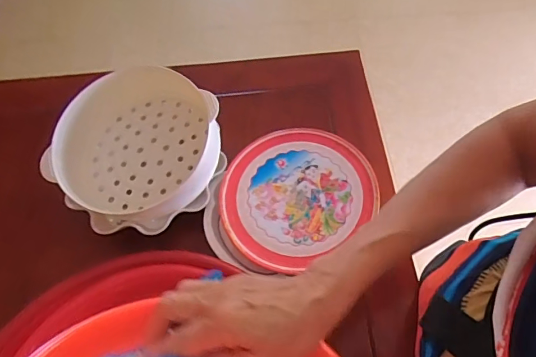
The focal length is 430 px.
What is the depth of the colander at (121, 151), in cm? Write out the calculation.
Edges: (40, 158), (226, 158)
True span ≈ 20.9 cm
Span in pixels = 226 - 40 = 186 px
Distance from the camera = focal length × true span / span in pixels = 430 × 20.9 / 186 = 48.3 cm
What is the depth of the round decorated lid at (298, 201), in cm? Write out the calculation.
Edges: (218, 201), (379, 201)
True span ≈ 18.2 cm
Span in pixels = 379 - 218 = 161 px
Distance from the camera = focal length × true span / span in pixels = 430 × 18.2 / 161 = 48.6 cm
